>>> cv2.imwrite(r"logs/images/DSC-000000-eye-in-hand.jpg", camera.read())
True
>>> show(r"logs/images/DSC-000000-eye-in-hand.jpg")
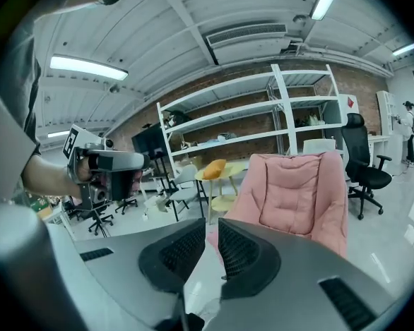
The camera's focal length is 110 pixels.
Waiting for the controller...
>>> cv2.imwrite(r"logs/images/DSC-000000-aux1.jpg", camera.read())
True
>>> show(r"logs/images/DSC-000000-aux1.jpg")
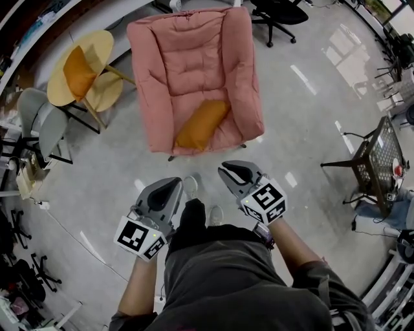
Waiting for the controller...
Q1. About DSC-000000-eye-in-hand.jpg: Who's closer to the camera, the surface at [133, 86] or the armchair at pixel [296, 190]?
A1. armchair at pixel [296, 190]

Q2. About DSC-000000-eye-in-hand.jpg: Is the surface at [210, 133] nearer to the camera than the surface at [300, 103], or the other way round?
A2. surface at [300, 103]

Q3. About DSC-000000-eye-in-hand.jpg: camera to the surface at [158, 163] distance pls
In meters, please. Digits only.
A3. 2.62

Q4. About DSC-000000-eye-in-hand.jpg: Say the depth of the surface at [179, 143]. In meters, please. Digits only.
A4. 2.49

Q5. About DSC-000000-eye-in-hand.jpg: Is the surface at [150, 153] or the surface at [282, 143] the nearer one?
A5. surface at [282, 143]

